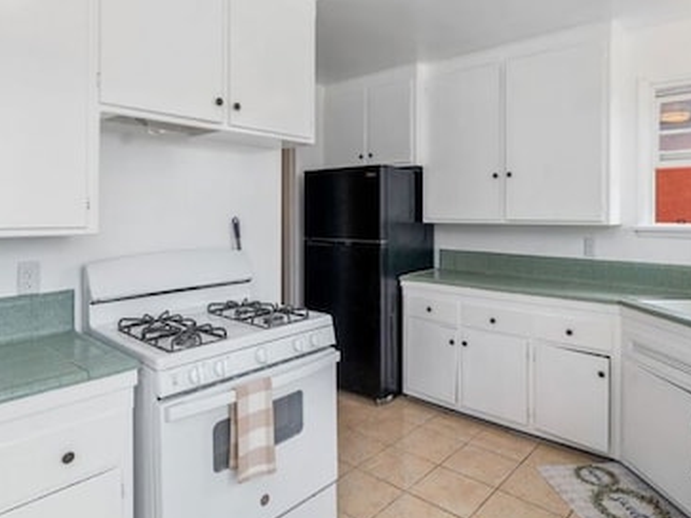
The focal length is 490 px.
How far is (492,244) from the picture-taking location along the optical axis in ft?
11.8

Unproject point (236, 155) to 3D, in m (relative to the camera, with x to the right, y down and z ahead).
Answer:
(-0.57, -0.55, 2.51)

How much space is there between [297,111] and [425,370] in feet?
6.49

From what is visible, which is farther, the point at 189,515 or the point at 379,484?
the point at 379,484

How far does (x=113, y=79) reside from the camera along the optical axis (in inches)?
64.9

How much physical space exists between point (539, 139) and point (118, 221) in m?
2.43

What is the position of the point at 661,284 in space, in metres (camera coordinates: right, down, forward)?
(1.81, 0.13, 2.90)

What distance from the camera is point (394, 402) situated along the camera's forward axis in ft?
11.6

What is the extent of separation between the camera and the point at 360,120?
3.81 metres

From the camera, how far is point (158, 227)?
222 cm

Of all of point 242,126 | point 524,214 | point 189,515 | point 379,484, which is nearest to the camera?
point 189,515

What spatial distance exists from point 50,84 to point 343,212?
2187 millimetres

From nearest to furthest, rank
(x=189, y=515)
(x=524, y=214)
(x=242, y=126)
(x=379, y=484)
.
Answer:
1. (x=189, y=515)
2. (x=242, y=126)
3. (x=379, y=484)
4. (x=524, y=214)

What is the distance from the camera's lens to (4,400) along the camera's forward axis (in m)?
1.28

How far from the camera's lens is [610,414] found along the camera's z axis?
2.69 m

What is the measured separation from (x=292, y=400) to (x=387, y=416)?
1545 millimetres

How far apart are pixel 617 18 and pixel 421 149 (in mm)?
1399

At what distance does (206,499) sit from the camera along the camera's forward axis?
1.66 meters

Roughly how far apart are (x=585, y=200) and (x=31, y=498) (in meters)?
2.89

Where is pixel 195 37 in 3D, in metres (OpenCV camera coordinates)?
(-0.59, -0.87, 1.86)

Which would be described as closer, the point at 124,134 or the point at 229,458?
the point at 229,458

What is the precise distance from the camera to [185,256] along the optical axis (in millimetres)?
2243
